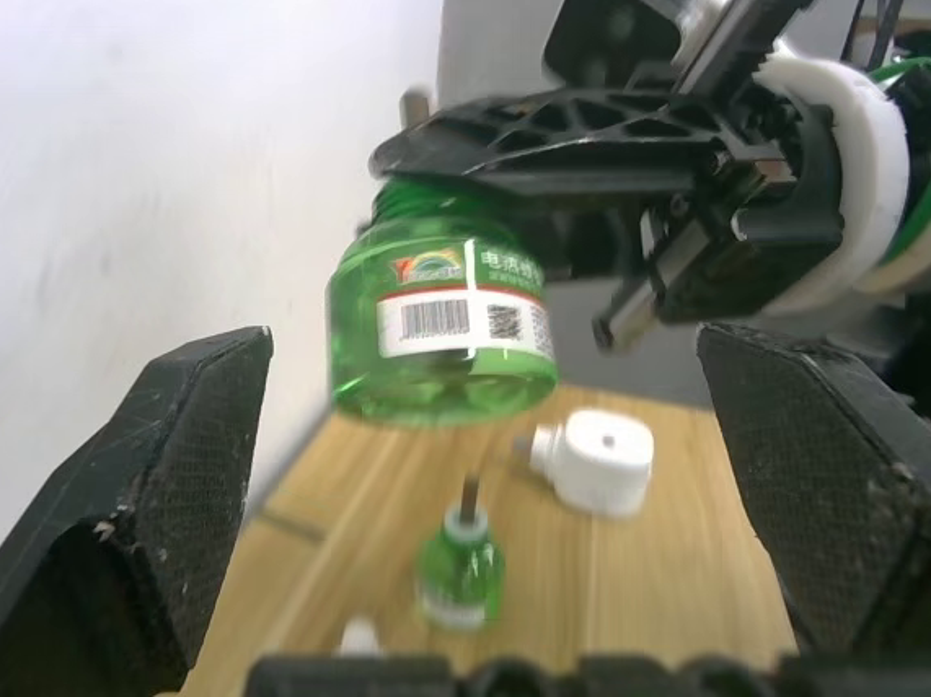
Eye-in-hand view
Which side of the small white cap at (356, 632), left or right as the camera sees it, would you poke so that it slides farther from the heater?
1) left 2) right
2) right
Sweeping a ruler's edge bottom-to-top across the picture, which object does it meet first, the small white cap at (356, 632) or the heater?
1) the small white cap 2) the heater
1) the small white cap
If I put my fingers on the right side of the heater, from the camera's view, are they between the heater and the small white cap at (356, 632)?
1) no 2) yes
1) no
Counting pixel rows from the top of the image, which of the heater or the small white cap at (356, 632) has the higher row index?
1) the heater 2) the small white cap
2) the small white cap
